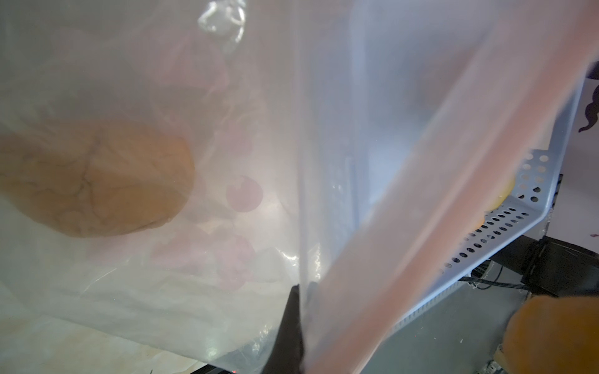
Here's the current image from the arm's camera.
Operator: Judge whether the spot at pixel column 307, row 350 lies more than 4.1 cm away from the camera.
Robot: yes
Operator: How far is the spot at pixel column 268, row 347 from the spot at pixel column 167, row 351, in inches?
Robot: roughly 4.1 in
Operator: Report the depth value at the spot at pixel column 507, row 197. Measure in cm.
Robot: Somewhere near 33.9 cm.
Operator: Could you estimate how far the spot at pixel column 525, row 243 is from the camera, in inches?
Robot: The spot at pixel column 525, row 243 sits about 13.6 in away.
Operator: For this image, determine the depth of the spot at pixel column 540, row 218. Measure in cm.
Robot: Maybe 31.9 cm.
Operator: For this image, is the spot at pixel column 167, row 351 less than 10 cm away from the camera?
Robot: no
